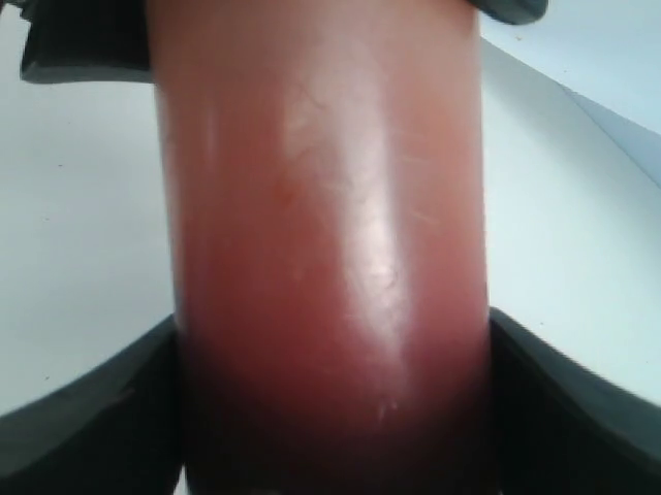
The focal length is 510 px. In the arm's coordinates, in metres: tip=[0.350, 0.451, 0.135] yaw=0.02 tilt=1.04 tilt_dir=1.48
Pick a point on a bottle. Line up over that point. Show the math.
Bottle: pixel (322, 146)
Where the gripper would land: (336, 370)
Error right in the picture ≈ -0.016 m
Error up in the picture ≈ 0.015 m
Picture right, in the arm's axes = (cos(yaw), sin(yaw)) = (cos(0.02), sin(0.02)) = (1.000, 0.020)
Picture up, in the arm's axes = (-sin(yaw), cos(yaw)) = (-0.020, 1.000)
Move = error right × picture right + error up × picture up = -0.016 × (1.000, 0.020) + 0.015 × (-0.020, 1.000) = (-0.016, 0.015) m
Target = tip + move = (0.350, 0.451) + (-0.016, 0.015) = (0.334, 0.466) m
Length of the move = √((-0.016)² + 0.015²) = 0.022 m
Lined up to begin with (within 0.02 m)? 0.022 ≥ 0.02, so no
